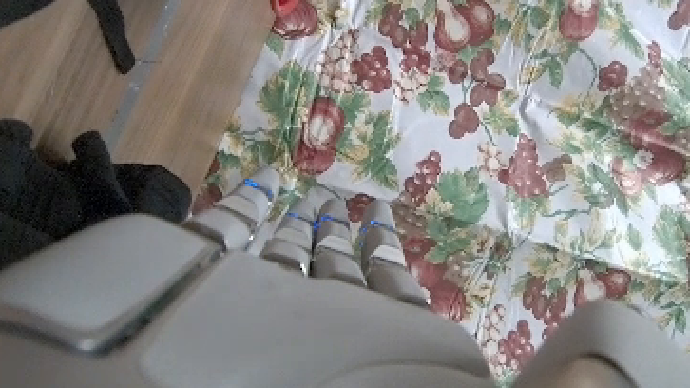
The spot at (147, 141) nearer to the lens than the spot at (426, 196)?
[A] No
[B] Yes

[B]

Depth comparison between the spot at (50, 44) and the spot at (603, 255): which is farther?
[A] the spot at (603, 255)
[B] the spot at (50, 44)

[A]

Work out how far the spot at (685, 244) is from the camera's viewpoint.
[A] 0.583 m
[B] 0.346 m

[A]

Is the separation between the spot at (670, 170) and the camera under 1 m?
[A] No
[B] Yes

[B]

The spot at (603, 255) from the spot at (147, 141), distance?
[A] 1.197 m
[B] 0.576 m
[C] 0.133 m
[D] 0.277 m

[B]

